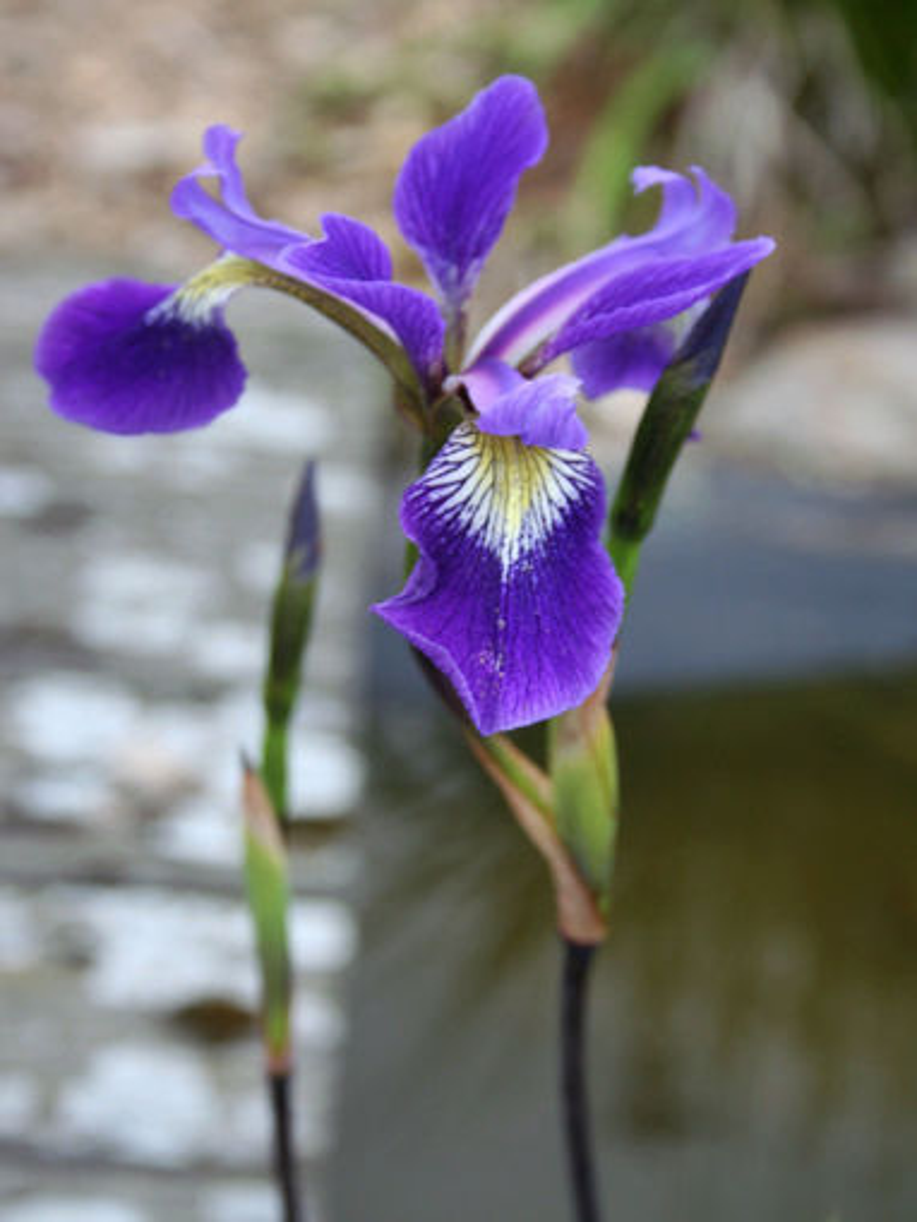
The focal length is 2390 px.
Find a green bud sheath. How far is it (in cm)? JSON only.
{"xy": [270, 915], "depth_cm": 36.0}
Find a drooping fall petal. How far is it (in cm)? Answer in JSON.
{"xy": [510, 577], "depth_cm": 29.9}
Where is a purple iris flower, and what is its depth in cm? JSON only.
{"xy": [519, 416], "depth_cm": 29.9}
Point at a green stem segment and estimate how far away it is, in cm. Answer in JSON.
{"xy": [291, 637], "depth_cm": 35.0}
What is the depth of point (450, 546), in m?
0.30
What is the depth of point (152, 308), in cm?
34.3
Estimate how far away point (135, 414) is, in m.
0.34
